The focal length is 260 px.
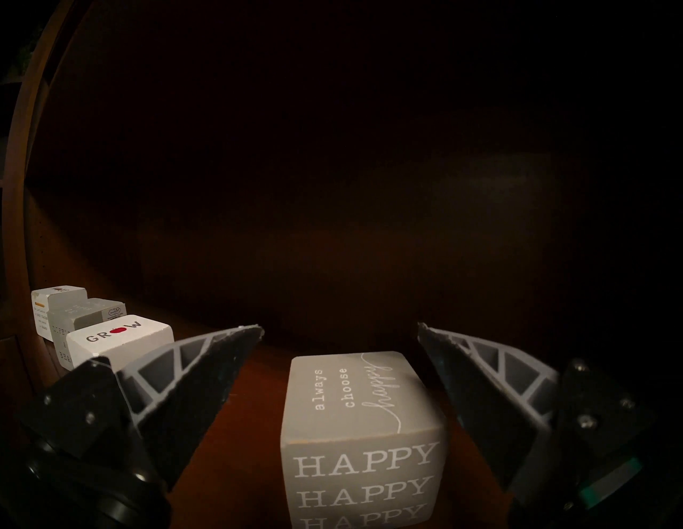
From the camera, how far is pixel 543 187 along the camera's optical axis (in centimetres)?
22.2

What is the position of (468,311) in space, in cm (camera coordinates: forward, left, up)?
(27.1, -14.1, -5.6)

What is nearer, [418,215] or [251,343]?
[251,343]

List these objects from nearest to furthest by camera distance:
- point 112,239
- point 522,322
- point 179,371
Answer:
point 179,371 → point 522,322 → point 112,239

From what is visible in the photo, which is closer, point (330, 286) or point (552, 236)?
point (552, 236)

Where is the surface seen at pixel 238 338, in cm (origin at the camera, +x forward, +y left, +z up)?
(9.6, 3.8, -3.0)

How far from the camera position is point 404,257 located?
0.978 ft

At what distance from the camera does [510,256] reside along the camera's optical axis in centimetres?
24.5

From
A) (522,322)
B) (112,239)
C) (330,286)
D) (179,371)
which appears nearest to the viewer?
(179,371)

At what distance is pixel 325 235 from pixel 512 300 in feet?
0.76

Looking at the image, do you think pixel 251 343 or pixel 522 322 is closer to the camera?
pixel 251 343

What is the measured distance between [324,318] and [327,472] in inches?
10.56

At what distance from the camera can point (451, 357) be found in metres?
0.10

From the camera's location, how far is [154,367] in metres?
0.07

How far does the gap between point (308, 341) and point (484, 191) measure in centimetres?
30.0

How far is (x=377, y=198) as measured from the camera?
306 mm

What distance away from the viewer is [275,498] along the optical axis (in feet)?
0.44

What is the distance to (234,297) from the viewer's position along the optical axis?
0.46m

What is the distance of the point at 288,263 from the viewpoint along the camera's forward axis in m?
0.39

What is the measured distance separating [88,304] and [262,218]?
0.870 ft

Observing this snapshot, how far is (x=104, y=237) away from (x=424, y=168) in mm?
715

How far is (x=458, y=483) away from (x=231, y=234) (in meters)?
0.44

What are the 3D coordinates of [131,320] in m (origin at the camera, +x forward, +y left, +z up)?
(0.234, 0.207, -0.061)
